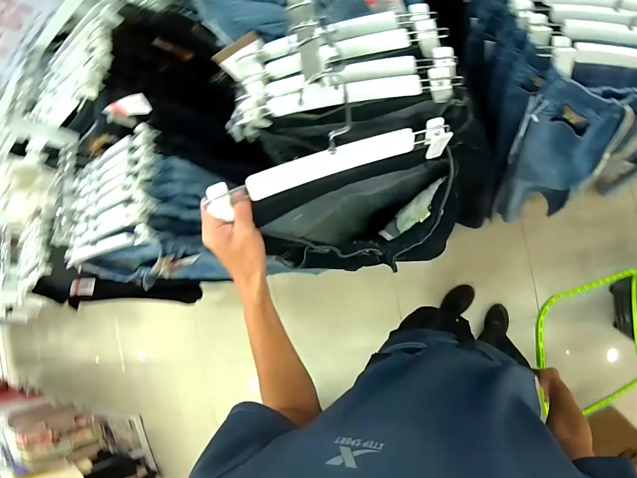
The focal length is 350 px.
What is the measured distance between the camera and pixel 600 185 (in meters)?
1.221

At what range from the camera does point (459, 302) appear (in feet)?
4.367

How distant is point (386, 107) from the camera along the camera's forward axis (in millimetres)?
423

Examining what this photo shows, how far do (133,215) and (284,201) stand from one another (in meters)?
0.328

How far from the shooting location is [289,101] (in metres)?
0.437

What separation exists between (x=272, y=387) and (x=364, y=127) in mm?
383

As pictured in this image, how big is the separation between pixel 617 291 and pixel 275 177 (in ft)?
5.234

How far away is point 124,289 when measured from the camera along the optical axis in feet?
3.435

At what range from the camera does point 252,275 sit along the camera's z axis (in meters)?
0.417

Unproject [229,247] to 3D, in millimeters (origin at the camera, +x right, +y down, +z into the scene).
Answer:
(-106, 10, 397)

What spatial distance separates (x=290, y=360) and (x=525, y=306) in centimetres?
133.0

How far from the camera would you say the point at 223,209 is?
388mm

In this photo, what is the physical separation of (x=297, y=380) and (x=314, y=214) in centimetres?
22.9

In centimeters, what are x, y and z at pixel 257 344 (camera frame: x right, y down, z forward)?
(-7.9, 13.5, 42.5)

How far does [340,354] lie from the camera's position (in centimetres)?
162.1

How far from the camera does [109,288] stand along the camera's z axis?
1.005 m

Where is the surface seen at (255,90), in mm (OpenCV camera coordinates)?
(-93, -213, 458)
